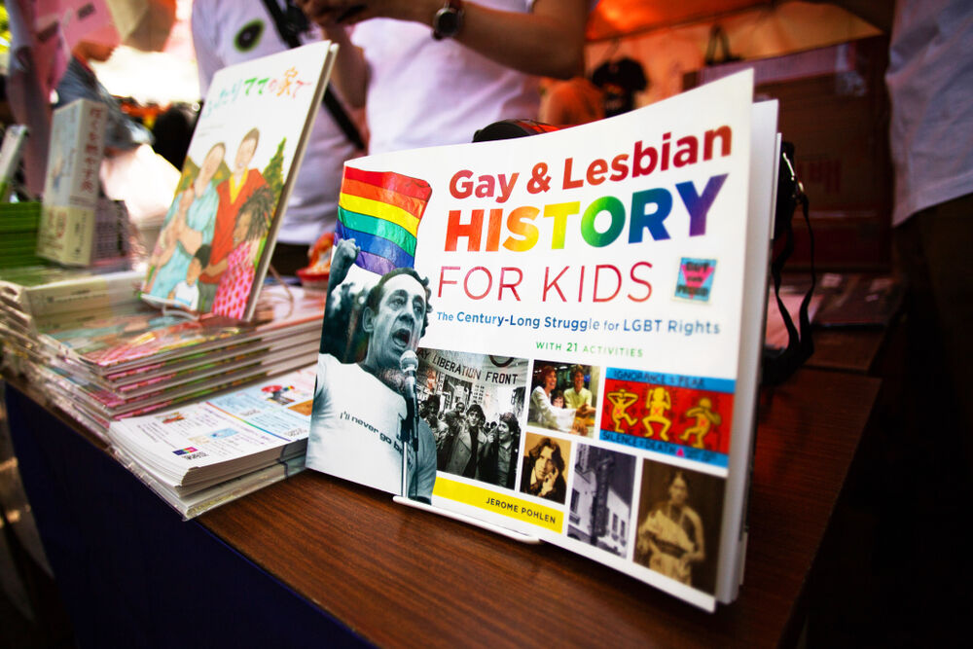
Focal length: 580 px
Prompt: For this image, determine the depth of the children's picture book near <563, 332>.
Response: 33.1cm.

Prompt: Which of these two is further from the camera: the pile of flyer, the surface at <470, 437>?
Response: The pile of flyer.

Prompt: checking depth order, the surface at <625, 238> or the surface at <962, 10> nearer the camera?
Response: The surface at <625, 238>.

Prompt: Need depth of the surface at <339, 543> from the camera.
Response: 35.0cm.

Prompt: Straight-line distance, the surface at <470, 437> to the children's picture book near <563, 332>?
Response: 8.7cm.

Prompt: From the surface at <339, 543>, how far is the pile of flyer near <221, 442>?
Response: 13.8cm.

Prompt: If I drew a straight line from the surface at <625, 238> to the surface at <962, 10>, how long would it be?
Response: 61.1cm.

